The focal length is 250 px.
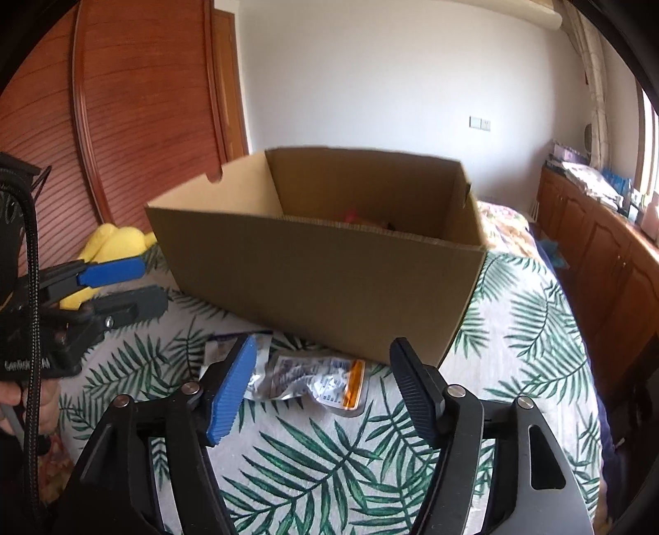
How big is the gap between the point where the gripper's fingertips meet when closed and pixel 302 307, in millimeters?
65

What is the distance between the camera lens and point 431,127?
5.007 feet

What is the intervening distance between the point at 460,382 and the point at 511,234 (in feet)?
3.230

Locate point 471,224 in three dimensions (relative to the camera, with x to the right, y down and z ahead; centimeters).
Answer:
(10.2, -3.3, 15.0)

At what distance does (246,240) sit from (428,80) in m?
1.935

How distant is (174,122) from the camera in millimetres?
790

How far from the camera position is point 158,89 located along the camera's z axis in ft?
2.113

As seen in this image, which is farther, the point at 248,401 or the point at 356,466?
the point at 248,401

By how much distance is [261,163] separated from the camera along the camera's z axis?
37.3 centimetres

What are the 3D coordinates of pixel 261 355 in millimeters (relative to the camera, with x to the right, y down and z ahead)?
(-51, 69, 200)

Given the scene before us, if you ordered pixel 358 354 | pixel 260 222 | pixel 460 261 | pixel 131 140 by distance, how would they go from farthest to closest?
pixel 131 140
pixel 358 354
pixel 260 222
pixel 460 261

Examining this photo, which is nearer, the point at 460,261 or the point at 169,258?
the point at 460,261

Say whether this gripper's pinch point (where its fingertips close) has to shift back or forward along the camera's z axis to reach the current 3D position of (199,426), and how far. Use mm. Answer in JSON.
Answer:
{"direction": "back", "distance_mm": 69}

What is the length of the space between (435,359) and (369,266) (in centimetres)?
9.3

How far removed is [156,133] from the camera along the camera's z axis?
72.7 cm

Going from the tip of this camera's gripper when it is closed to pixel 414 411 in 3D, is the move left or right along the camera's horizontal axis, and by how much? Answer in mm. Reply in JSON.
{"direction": "right", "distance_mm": 33}

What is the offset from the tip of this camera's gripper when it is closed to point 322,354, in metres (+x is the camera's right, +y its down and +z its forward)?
(-0.001, 0.033, 0.080)

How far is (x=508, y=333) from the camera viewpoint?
0.664 ft

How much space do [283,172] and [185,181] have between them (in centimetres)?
81.0

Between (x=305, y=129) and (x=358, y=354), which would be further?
(x=305, y=129)

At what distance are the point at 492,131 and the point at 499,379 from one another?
1963mm

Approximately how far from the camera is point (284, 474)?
0.129 metres

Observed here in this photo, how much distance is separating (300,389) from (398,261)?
11.4 cm

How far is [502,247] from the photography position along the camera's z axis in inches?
30.85

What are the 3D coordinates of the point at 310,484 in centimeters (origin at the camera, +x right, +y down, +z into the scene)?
(-0.8, 13.9, 12.3)

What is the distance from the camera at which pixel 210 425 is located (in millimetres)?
61

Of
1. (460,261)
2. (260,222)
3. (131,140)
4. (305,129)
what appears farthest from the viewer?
(305,129)
